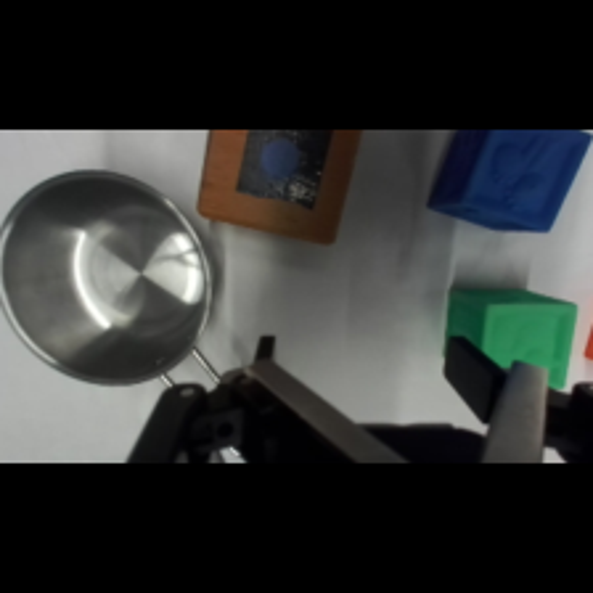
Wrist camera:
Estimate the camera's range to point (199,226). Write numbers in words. two hundred thirty-nine millimetres
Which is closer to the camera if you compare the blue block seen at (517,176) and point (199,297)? the blue block seen at (517,176)
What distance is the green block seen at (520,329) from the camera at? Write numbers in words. two hundred three millimetres
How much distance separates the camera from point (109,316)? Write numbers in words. two hundred forty-nine millimetres
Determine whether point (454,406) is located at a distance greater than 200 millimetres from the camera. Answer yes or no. yes
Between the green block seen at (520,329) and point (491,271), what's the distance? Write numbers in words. fifty-seven millimetres
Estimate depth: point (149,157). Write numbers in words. two hundred thirty-one millimetres
